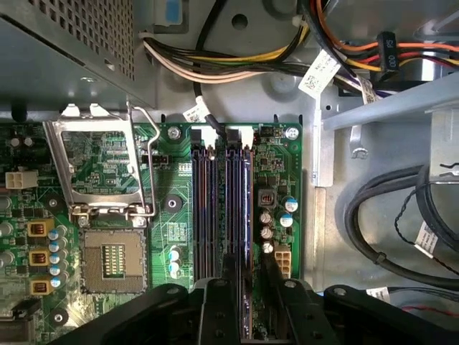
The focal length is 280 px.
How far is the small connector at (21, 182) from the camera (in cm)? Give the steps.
True size ≈ 1.0 cm
Edges: (21, 172), (22, 189)
Size in pixels = √((22 - 21)² + (189 - 172)²) = 17 px
Depth = focal length · true size / size in pixels = 280 · 1.0 / 17 = 16.5 cm
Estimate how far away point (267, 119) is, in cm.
18.4
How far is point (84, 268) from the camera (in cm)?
17.8
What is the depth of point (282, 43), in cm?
17.9
